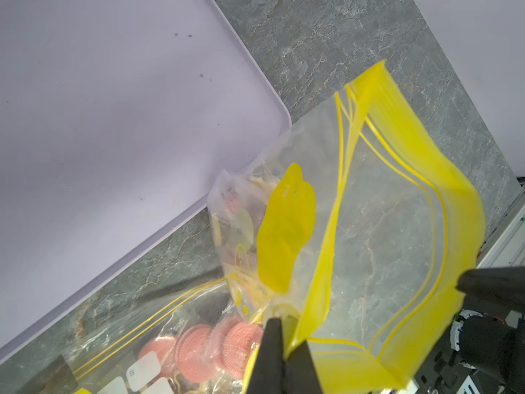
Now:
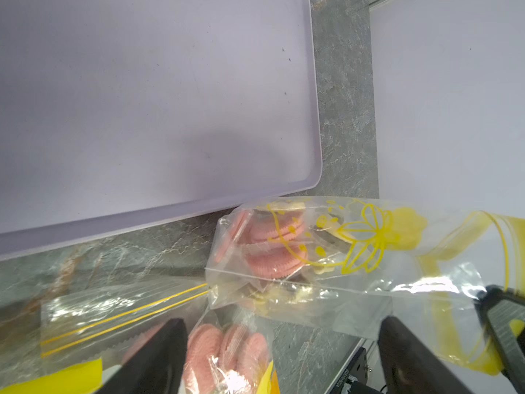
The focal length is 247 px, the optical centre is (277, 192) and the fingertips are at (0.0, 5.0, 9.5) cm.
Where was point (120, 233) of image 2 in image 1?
[96, 290]
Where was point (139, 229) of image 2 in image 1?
[109, 281]
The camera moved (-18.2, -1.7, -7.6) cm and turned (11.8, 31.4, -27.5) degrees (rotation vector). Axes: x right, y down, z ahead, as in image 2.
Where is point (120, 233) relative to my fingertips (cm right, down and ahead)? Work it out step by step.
In image 1: (96, 290)
Lens distortion: small
With the camera's turn undone = (96, 290) rotated by (-11.8, -31.4, 27.5) degrees = (-525, 223)
Shift in x = -525 - 120 = -645 px
Pixels from centre = -525 - 277 = -802 px
Depth = (focal length × move right - pixels from centre × move ahead) / shift = (247 × (-18.2) - (-802) × (-7.6)) / (-645) = (-4495.4 - 6095.2) / (-645) = -10590.6 / (-645) = 16.4 cm
Right of the camera ≈ -10.5 cm
Down from the camera ≈ 2.5 cm
From the fingertips = (right, down, depth) - fingertips = (-10.5, 2.5, 16.4) - (0.0, 5.0, 9.5) = (-10.5, -2.5, 6.9) cm
Between the fingers? no
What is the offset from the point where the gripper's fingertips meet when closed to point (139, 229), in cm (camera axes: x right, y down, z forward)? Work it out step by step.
In image 1: (109, 281)
Lens distortion: small
With the camera's turn undone = (109, 281) rotated by (-11.8, -31.4, 27.5) degrees = (-426, 217)
Shift in x = -426 - 139 = -565 px
Pixels from centre = -426 - 277 = -703 px
Depth = (focal length × move right - pixels from centre × move ahead) / shift = (247 × (-18.2) - (-703) × (-7.6)) / (-565) = (-4495.4 - 5342.8) / (-565) = -9838.2 / (-565) = 17.4 cm
Right of the camera ≈ -9.7 cm
Down from the camera ≈ 2.4 cm
From the fingertips = (right, down, depth) - fingertips = (-9.7, 2.4, 17.4) - (0.0, 5.0, 9.5) = (-9.7, -2.6, 7.9) cm
Between the fingers? no
